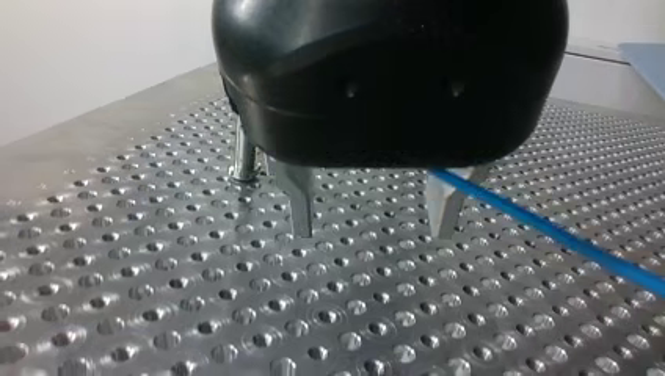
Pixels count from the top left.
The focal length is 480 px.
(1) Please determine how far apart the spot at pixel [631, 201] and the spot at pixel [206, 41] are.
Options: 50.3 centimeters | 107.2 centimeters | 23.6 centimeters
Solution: 107.2 centimeters
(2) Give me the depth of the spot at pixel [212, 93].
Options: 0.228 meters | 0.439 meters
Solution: 0.439 meters
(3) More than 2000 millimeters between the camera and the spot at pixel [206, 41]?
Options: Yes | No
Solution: No
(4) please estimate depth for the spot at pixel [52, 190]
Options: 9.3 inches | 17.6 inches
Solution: 9.3 inches
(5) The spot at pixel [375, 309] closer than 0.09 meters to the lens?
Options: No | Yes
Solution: No
